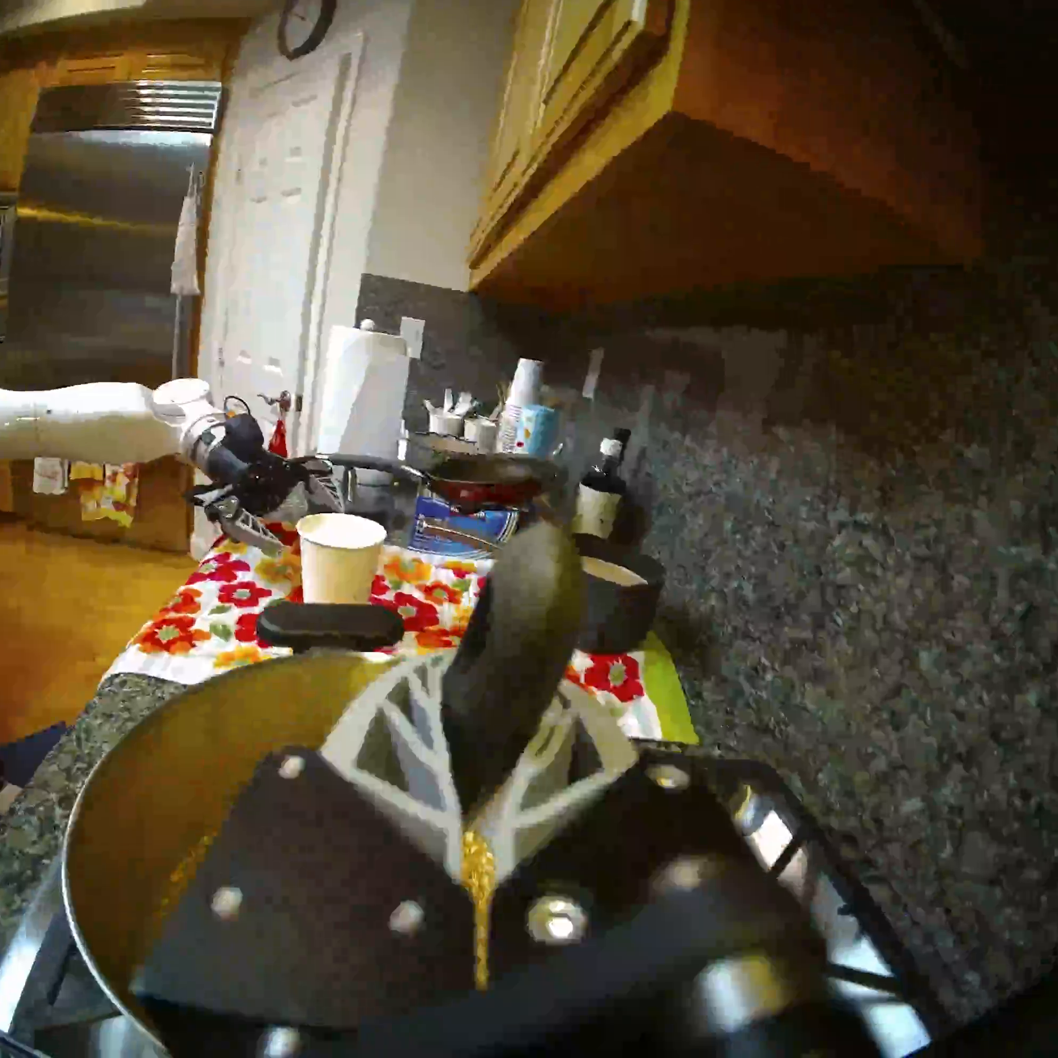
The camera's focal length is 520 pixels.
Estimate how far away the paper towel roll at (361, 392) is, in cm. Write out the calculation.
Real span ≈ 15.1 cm
Edges: (323, 388), (404, 398)
Span in pixels = √((404 − 323)² + (398 − 388)²) = 82 px
Distance from the camera = focal length × real span / span in pixels = 520 × 15.1 / 82 = 95.8 cm
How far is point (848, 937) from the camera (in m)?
0.263
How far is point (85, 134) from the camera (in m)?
1.733
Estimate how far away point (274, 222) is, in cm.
167.2
